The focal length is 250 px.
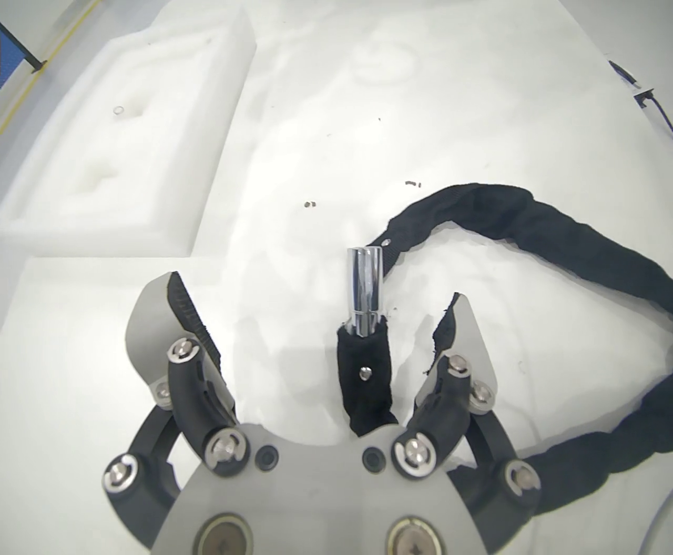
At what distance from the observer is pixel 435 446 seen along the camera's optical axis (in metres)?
0.063

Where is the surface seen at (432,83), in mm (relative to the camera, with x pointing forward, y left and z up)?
(227, -104, 188)

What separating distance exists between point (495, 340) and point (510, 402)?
0.034m

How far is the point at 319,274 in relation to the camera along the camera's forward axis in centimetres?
18.1

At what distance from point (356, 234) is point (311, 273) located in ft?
0.144

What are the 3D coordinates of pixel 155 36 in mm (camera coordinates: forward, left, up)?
(290, 212, 313)

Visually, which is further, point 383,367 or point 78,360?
point 78,360

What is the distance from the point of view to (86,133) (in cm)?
24.5

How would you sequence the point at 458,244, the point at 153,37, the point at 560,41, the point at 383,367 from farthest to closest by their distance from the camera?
1. the point at 153,37
2. the point at 560,41
3. the point at 458,244
4. the point at 383,367

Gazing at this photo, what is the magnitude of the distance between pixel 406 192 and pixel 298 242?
0.091 meters

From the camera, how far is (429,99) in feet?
0.723

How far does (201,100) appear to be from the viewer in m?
0.213

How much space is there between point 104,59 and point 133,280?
1.094ft

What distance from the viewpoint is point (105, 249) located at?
0.205 m

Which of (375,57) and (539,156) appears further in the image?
(375,57)

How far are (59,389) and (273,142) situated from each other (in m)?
0.278

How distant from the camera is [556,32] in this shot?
8.91 inches

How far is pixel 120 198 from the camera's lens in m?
0.193

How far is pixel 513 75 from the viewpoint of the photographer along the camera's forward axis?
0.214 meters

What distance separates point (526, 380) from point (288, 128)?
0.890ft

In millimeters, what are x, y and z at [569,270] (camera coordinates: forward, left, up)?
(151, -157, 8)

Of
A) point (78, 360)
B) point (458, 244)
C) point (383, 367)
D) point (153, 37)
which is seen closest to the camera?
point (383, 367)

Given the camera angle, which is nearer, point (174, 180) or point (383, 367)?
point (383, 367)
